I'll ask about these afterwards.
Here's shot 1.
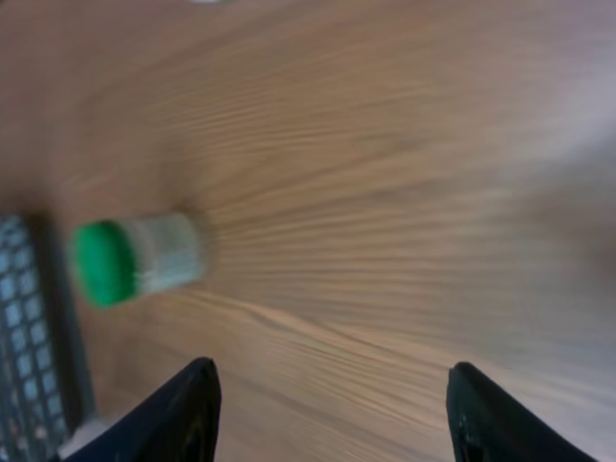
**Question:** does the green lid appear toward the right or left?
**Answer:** Left

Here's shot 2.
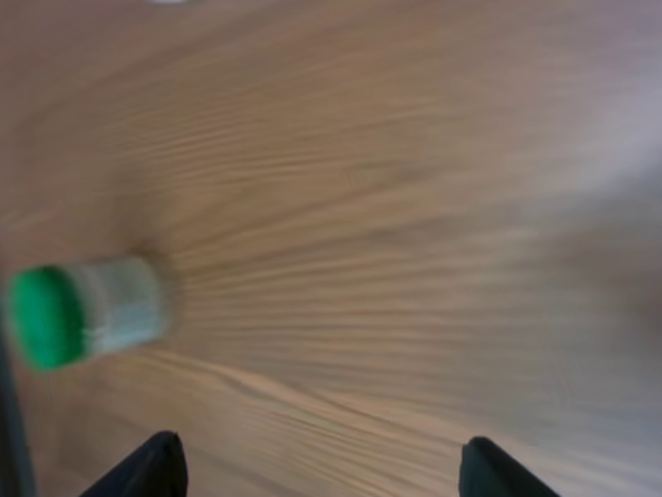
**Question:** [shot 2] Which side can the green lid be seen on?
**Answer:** Left

